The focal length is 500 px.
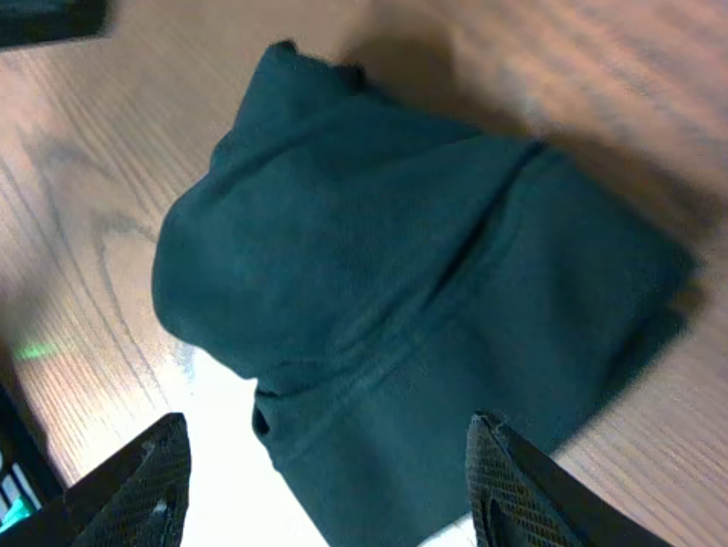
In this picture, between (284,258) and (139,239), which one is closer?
(284,258)

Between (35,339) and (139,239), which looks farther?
(35,339)

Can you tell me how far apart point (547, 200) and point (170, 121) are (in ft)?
0.79

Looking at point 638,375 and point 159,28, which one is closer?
point 638,375

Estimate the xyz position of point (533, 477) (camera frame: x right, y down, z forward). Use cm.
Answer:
(2.3, 2.8, 7.0)

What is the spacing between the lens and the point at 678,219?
0.682 ft

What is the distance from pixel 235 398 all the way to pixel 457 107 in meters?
0.20

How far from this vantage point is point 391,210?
0.19 meters

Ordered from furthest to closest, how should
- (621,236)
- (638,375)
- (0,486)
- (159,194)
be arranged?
(0,486)
(159,194)
(638,375)
(621,236)

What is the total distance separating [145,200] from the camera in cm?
31.7

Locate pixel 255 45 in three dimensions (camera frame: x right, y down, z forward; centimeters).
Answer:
(-6.4, -13.5, 28.7)

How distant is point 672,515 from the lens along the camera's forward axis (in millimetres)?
206

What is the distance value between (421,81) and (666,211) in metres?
0.12

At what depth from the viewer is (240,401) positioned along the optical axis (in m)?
0.28

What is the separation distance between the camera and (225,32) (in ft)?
0.97

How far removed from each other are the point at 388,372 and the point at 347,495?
6.1 centimetres

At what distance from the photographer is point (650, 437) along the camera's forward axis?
21.0 centimetres

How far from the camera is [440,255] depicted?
19.0 centimetres

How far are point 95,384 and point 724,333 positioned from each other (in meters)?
0.35

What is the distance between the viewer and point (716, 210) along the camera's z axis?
8.00 inches

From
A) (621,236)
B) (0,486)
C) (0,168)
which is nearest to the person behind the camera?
(621,236)

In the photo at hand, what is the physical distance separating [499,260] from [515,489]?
0.417 ft

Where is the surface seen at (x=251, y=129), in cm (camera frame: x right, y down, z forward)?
(-5.0, -6.3, 21.3)
